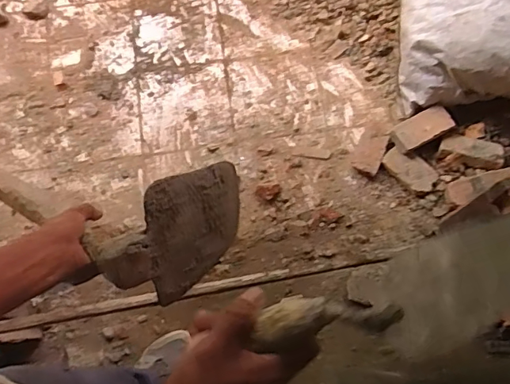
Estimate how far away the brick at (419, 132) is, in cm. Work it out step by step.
Edge pixels: (393, 142), (449, 113)
True size ≈ 18.9 cm
Size in pixels = √((449 − 393)² + (142 − 113)²) = 63 px
Focal length ≈ 480 px
Distance = focal length × true size ÷ size in pixels = 480 × 18.9 ÷ 63 = 144.0 cm
